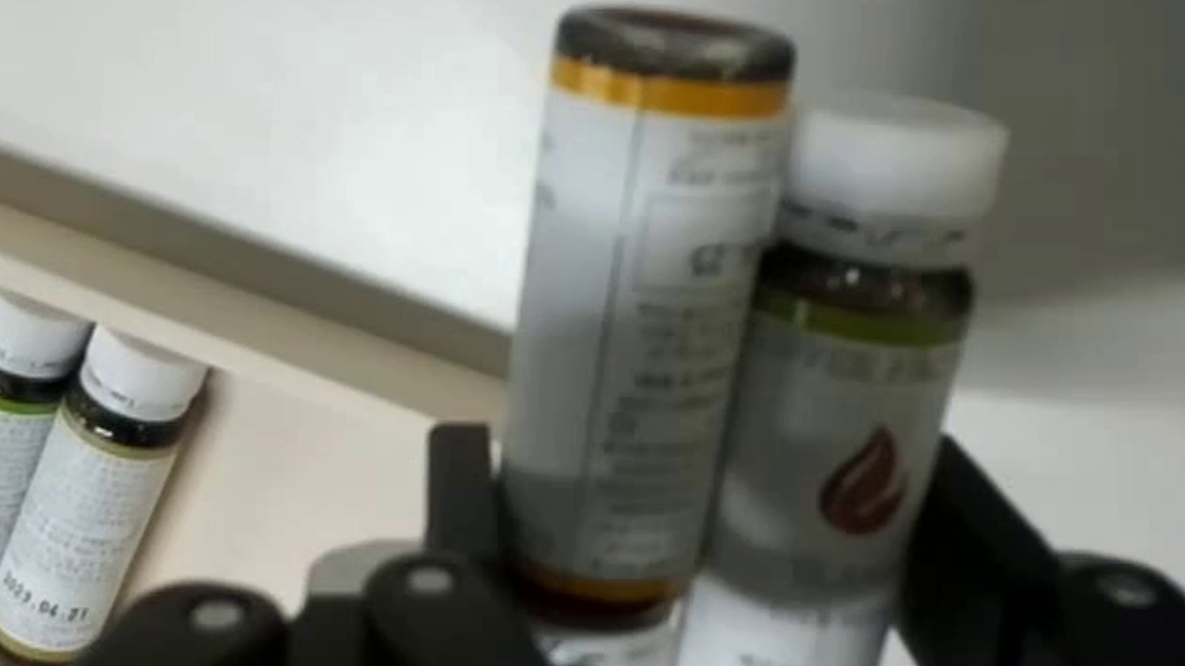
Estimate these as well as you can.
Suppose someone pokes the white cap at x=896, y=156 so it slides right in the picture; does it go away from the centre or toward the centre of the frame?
away from the centre
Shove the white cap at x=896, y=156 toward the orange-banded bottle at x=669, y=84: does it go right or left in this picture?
left
